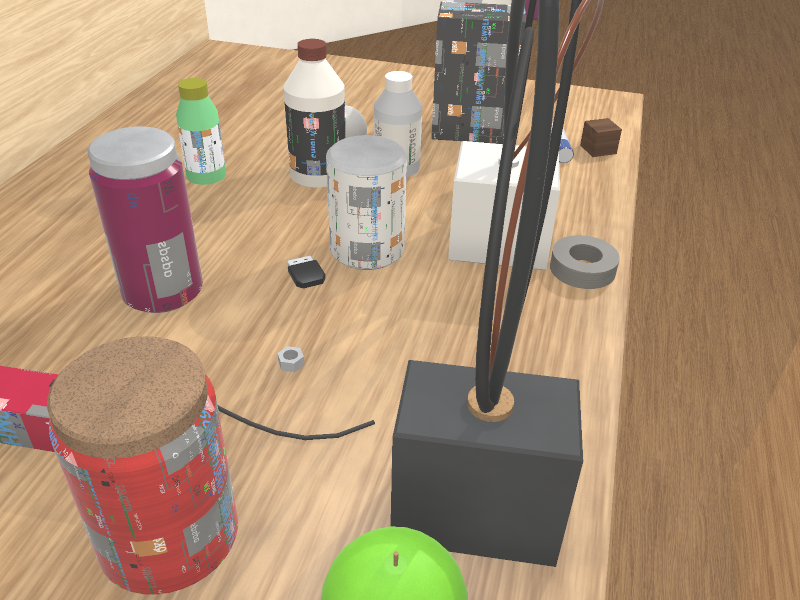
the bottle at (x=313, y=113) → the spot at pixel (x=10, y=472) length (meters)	0.455
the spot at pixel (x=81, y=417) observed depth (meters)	0.393
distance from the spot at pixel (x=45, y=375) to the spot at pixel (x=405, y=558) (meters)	0.317
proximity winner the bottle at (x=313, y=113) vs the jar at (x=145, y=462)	jar
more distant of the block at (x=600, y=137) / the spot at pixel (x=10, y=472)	block at (x=600, y=137)
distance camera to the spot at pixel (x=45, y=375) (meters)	0.560
